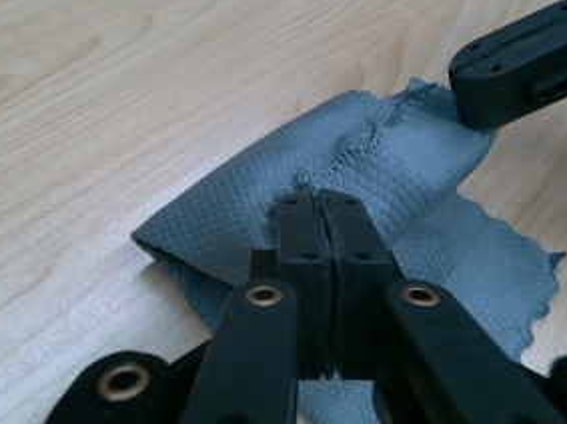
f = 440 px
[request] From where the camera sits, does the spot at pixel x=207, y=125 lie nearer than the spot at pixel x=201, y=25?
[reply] Yes.
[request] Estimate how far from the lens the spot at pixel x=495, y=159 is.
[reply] 22.2cm.
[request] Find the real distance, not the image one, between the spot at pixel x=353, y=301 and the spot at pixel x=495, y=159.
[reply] 17.7cm.
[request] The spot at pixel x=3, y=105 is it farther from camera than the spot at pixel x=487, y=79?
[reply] Yes.
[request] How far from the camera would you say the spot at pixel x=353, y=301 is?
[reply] 7.9cm.
